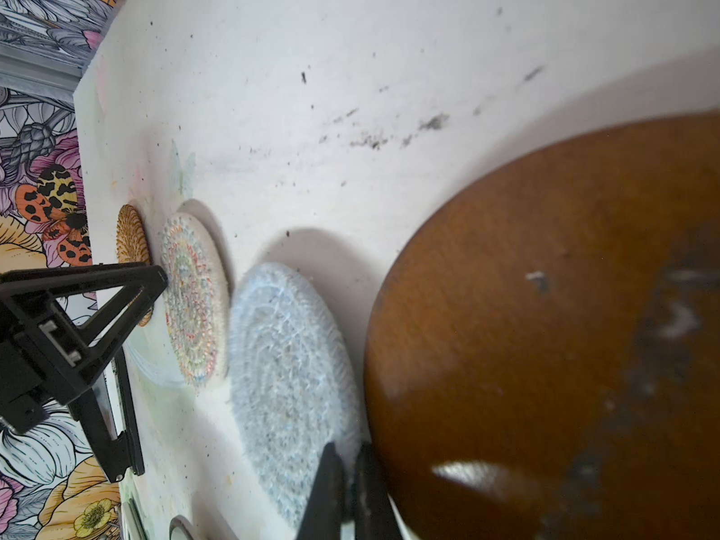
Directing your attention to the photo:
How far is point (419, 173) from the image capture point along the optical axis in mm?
85

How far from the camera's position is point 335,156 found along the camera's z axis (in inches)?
4.14

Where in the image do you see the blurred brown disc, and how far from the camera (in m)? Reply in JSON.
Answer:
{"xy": [580, 327], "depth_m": 0.055}

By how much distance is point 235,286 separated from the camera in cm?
15.9

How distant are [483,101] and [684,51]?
0.103ft

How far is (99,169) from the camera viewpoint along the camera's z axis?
0.360m

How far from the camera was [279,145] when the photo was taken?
12.5cm

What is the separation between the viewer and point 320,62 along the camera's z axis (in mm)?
107

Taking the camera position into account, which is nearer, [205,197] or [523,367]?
[523,367]

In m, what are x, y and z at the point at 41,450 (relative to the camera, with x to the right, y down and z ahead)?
(-0.543, 0.286, 0.480)

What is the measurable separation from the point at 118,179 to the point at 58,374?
210mm

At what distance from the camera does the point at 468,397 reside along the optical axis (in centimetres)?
7.0

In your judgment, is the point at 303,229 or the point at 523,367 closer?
the point at 523,367

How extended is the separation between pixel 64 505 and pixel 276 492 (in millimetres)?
705

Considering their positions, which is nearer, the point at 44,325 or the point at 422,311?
the point at 422,311

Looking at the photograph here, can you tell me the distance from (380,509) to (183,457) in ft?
0.865

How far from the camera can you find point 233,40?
0.141m

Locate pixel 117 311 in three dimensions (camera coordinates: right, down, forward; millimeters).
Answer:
(-187, 30, 226)
